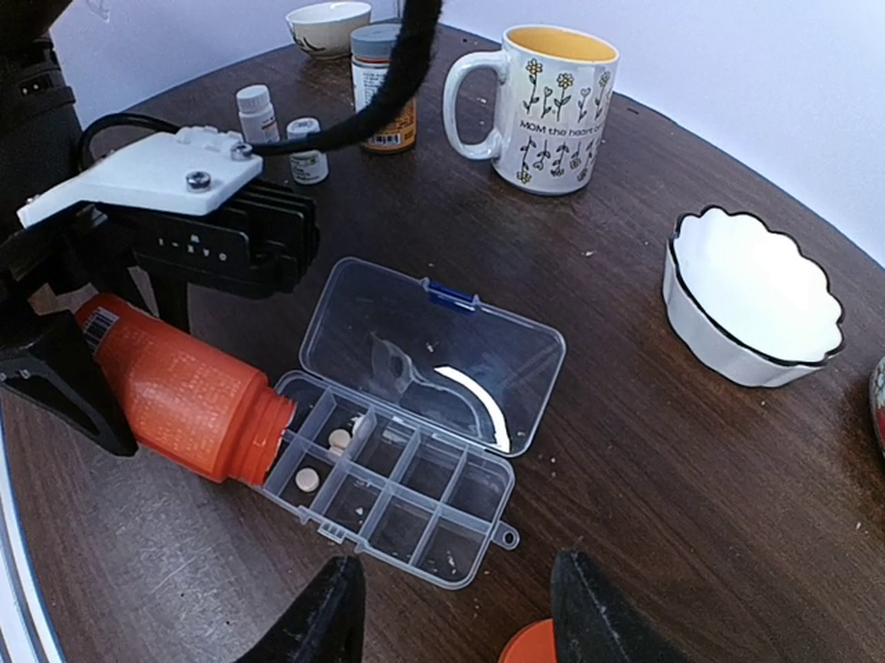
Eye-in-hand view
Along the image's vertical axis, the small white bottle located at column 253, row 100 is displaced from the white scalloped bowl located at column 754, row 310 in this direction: up.
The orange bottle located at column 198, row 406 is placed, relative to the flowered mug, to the left in this shot.
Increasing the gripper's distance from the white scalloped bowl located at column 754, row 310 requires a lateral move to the left.
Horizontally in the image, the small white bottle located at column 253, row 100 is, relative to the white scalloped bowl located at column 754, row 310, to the left.
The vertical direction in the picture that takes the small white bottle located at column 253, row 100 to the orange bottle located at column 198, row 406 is down.
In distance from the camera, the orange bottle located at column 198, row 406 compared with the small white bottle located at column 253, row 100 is closer.
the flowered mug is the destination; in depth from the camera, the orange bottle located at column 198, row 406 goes farther
